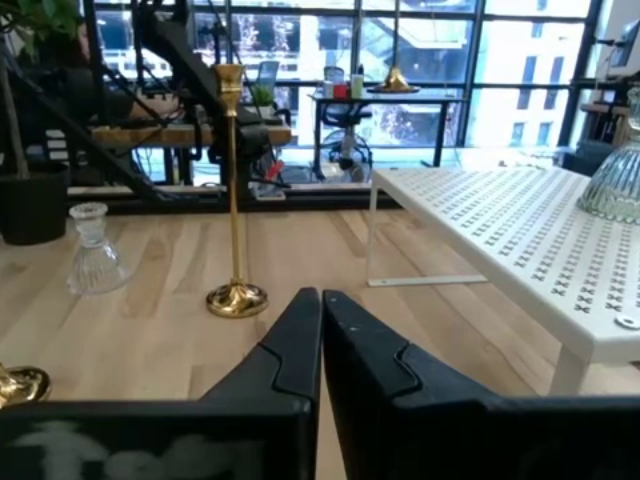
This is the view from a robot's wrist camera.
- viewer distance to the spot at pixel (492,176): 45.1 cm.
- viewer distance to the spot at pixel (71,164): 72.3 cm.
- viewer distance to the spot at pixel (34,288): 46.5 cm.
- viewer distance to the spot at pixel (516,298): 23.1 cm.
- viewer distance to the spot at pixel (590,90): 360.7 cm.
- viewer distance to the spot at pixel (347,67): 330.7 cm.
